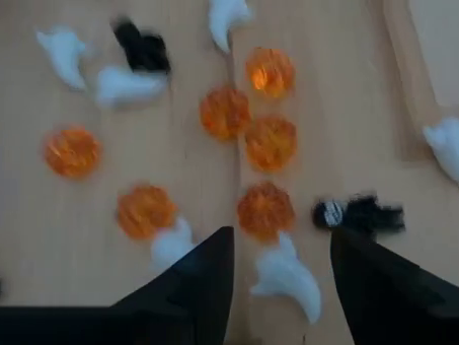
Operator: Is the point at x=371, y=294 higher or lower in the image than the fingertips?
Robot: lower
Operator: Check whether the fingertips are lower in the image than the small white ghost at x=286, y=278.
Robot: no
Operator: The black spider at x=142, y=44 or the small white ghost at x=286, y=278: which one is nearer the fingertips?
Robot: small white ghost
